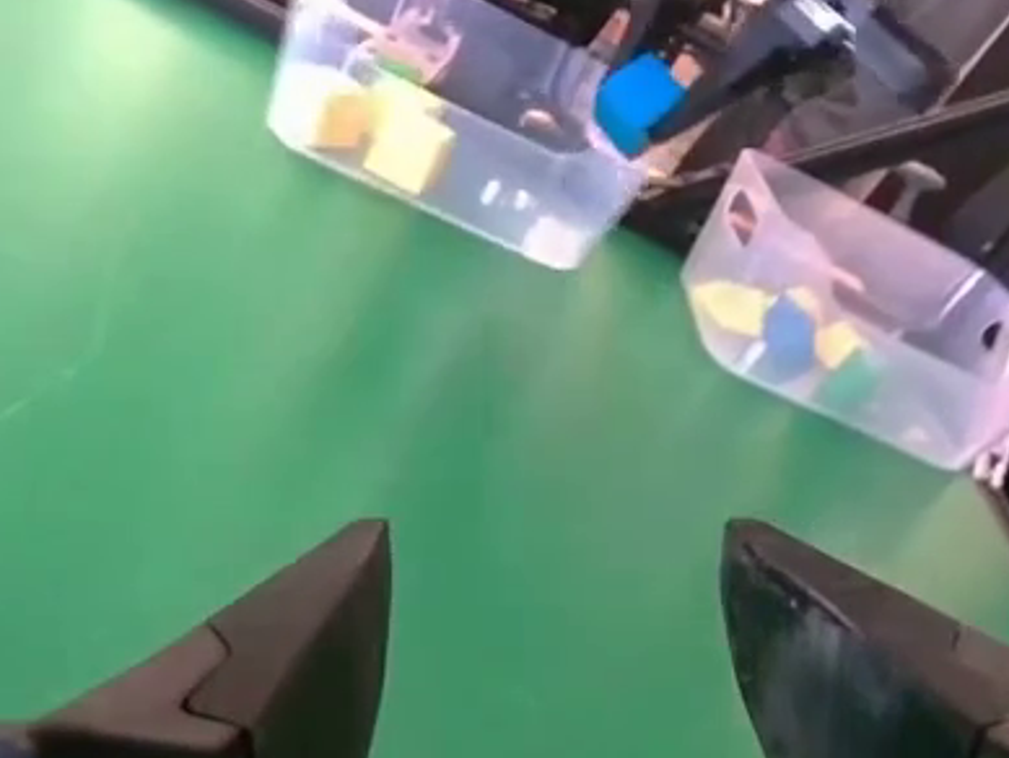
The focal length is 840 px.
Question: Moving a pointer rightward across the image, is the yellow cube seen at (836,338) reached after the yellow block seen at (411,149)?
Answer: yes

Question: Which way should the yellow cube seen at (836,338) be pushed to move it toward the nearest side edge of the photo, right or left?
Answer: right

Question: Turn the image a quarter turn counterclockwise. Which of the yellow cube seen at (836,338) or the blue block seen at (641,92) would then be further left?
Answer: the blue block

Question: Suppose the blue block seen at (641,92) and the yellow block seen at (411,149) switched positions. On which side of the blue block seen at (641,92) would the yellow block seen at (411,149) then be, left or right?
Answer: right

